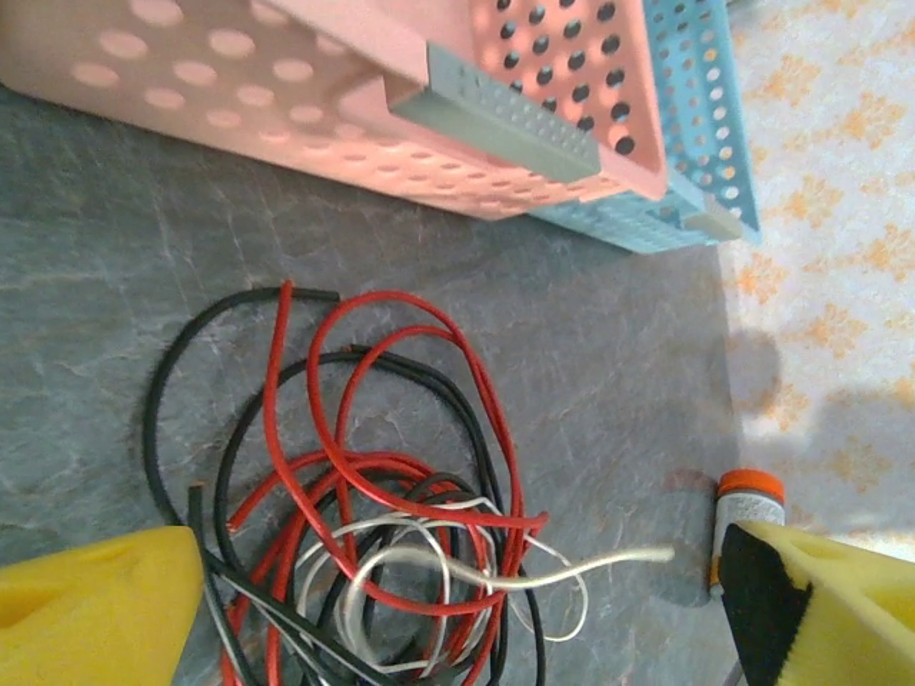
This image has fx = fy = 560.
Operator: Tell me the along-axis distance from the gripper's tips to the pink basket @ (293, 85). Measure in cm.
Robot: 7.3 cm
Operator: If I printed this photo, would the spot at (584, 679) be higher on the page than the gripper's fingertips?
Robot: no
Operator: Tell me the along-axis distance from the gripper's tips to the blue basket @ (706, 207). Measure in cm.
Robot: 21.2 cm
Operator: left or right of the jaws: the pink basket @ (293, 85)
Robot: left
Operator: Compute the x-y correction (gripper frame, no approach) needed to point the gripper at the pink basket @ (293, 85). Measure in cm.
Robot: left: 3.9 cm / up: 7.0 cm
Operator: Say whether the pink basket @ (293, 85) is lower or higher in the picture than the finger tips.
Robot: higher
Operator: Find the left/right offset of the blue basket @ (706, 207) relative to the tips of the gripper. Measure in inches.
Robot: right: 4.8 in
